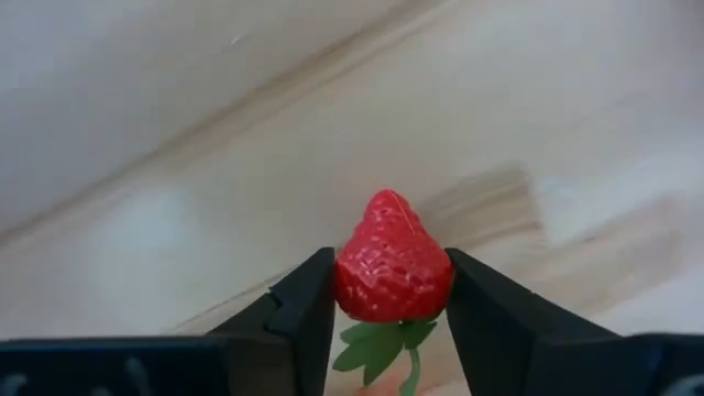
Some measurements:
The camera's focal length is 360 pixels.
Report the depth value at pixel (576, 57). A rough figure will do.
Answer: 5in
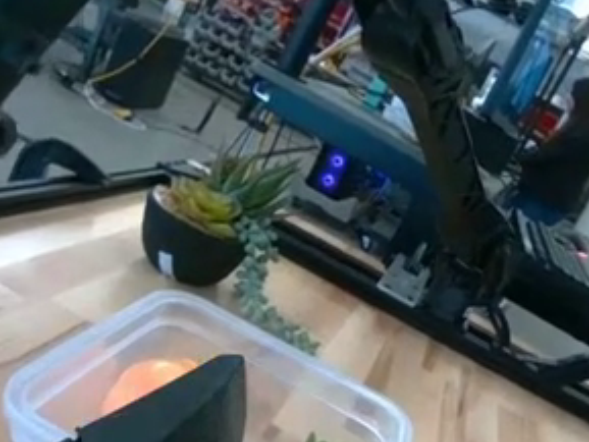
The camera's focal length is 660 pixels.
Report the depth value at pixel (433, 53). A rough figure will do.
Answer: 20in
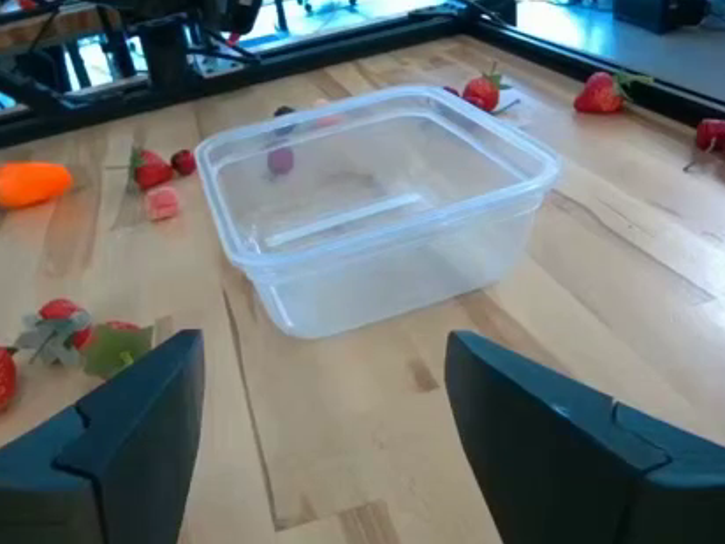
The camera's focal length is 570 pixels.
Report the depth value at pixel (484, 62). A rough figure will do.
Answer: 26in
